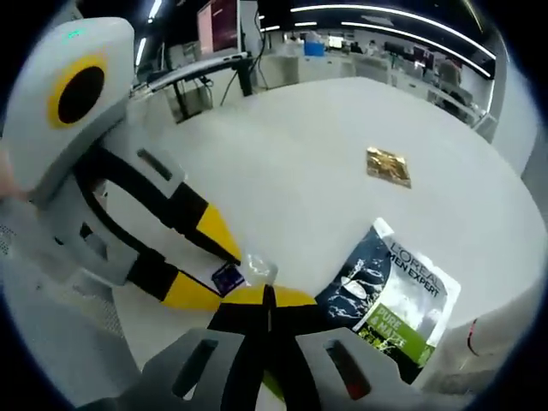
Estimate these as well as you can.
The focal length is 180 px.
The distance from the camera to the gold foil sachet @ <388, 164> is 202 mm.
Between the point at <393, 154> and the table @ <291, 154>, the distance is 157 mm.
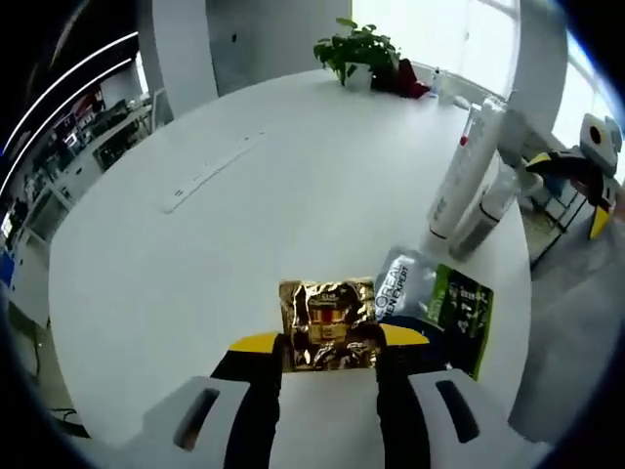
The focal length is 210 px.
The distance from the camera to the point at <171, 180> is 339 mm.
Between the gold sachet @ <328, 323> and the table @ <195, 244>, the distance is 213 mm.
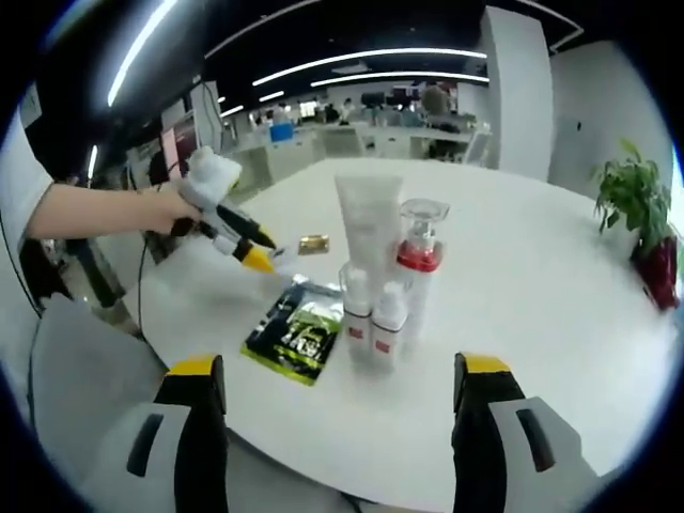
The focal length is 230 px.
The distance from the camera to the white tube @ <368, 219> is 197 mm.
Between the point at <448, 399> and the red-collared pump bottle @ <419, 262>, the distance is 155 mm.
